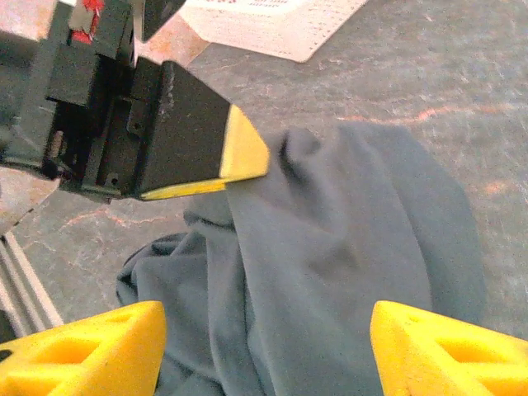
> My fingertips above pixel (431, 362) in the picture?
yes
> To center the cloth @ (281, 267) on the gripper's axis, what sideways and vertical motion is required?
0.7 cm to the right, then 3.3 cm down
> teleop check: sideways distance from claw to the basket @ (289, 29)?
2.8 cm to the right
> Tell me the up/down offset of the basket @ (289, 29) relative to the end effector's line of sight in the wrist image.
8.4 cm up
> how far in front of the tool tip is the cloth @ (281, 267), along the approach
6.3 cm
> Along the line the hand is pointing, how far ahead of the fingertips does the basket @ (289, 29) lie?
40.6 cm
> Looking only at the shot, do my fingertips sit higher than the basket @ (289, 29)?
no
